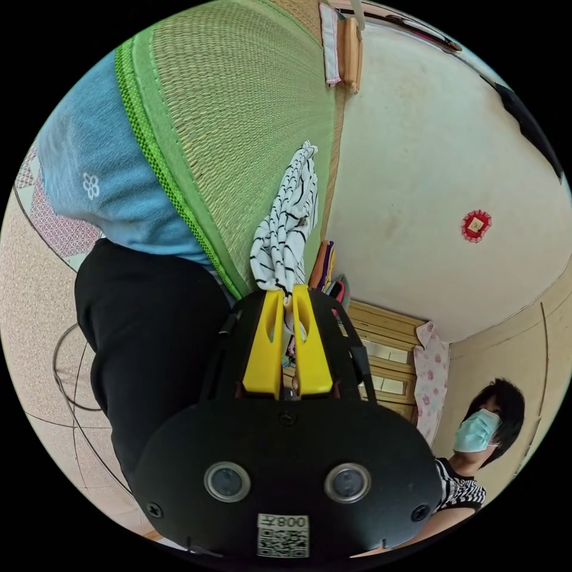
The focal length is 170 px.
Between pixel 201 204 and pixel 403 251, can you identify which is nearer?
pixel 201 204

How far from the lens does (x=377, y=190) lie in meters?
1.363

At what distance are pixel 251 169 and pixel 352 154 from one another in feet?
5.030

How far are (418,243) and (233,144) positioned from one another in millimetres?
2185

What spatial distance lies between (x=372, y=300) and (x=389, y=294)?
38.7 centimetres

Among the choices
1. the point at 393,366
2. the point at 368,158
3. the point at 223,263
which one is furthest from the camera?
the point at 393,366

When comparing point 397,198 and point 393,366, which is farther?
point 393,366

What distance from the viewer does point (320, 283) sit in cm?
174.5

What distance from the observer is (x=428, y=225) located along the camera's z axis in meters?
1.364

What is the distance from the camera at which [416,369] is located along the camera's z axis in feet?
7.279

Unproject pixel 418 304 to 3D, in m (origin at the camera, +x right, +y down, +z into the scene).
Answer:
(2.290, 0.252, 2.446)

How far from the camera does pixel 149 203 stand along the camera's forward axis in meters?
0.138

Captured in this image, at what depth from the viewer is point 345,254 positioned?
2.219m

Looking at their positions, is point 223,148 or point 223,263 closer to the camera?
point 223,148

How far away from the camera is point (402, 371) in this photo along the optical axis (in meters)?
2.341

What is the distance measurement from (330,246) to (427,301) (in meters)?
2.010

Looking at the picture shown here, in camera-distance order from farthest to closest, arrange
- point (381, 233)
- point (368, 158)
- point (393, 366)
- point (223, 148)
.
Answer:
point (393, 366), point (381, 233), point (368, 158), point (223, 148)

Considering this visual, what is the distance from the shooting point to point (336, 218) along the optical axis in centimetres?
183.1

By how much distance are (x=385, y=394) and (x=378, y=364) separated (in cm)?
53.7

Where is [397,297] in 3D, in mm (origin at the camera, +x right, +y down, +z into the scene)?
(1858, 122, 2521)

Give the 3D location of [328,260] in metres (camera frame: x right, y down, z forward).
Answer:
(0.440, -0.337, 1.832)

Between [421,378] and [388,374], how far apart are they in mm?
639

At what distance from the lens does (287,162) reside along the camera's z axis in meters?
0.376
